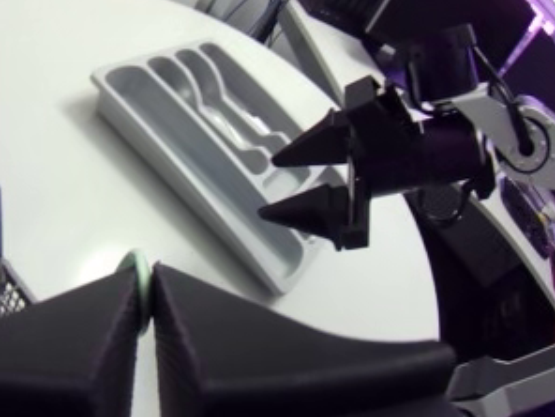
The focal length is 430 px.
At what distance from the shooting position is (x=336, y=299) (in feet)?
1.924

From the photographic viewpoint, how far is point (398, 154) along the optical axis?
1.091 ft

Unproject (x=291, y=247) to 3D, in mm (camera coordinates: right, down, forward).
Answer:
(19, 50, 555)

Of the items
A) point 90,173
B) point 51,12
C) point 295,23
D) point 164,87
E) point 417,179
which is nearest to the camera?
point 417,179

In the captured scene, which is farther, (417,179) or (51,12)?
(51,12)

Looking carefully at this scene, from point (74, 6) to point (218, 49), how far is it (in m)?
0.270

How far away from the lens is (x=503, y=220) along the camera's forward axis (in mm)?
1265

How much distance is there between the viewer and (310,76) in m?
1.279

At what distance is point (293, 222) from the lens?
35.9 cm

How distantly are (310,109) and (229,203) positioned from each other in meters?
0.375

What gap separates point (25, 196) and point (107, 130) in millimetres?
158

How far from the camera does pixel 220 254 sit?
0.505 m

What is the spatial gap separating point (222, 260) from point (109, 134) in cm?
21.5

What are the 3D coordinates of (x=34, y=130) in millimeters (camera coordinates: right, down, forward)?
(-284, -91, 436)

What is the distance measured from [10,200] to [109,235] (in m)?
0.114

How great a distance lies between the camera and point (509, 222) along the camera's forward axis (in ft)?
4.235

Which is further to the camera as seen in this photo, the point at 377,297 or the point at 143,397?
the point at 377,297

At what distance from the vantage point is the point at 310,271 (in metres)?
0.587

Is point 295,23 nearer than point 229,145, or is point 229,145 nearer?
point 229,145

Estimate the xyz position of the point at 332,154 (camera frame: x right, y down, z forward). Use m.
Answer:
(0.055, -0.050, 0.413)

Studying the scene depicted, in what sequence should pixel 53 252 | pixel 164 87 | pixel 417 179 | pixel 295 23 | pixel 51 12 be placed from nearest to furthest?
pixel 417 179
pixel 53 252
pixel 164 87
pixel 51 12
pixel 295 23

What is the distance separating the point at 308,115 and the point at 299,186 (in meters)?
0.273

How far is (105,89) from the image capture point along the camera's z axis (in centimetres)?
46.7
